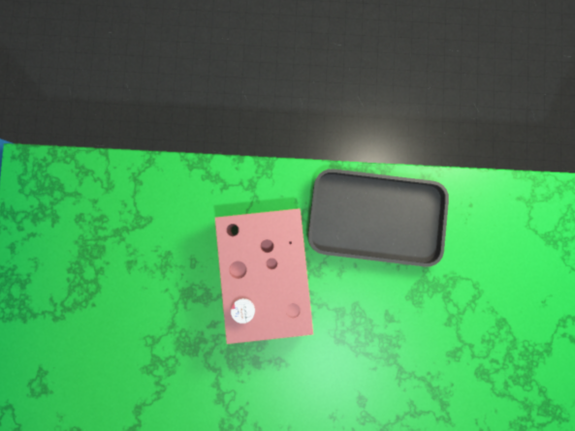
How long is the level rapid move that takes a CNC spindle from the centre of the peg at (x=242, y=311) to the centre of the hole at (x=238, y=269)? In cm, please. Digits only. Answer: 6.6
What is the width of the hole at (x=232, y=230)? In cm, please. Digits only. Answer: 2.2
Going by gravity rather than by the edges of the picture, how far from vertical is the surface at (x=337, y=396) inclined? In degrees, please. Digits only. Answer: 90
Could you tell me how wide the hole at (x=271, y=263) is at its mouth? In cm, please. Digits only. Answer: 1.9
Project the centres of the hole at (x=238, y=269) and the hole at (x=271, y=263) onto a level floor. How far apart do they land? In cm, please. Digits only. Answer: 5.7
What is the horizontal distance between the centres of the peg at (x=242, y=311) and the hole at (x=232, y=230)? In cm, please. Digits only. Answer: 13.3
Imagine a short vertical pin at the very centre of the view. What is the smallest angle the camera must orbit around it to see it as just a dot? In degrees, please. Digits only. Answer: 2
